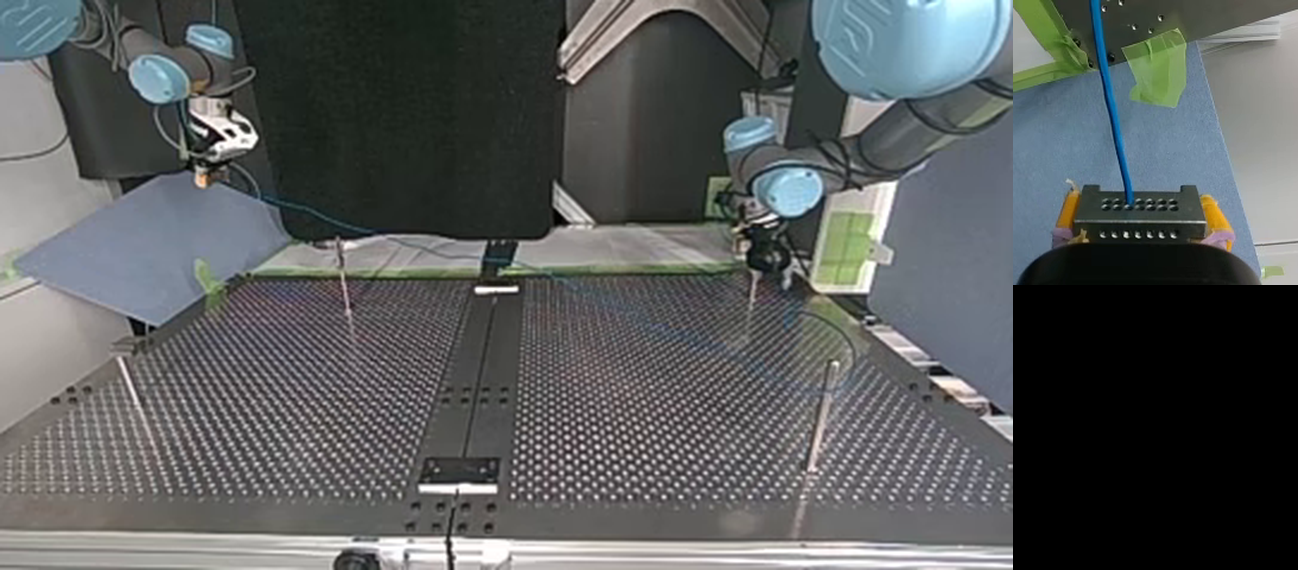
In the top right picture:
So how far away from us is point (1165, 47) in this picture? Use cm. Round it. Looks like 40 cm.
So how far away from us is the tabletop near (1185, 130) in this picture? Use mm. The tabletop near (1185, 130) sits about 587 mm away.
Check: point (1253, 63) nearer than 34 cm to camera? No
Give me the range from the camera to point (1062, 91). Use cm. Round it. I'd say 56 cm.
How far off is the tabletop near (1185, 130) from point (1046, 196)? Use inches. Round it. The distance is about 11 in.
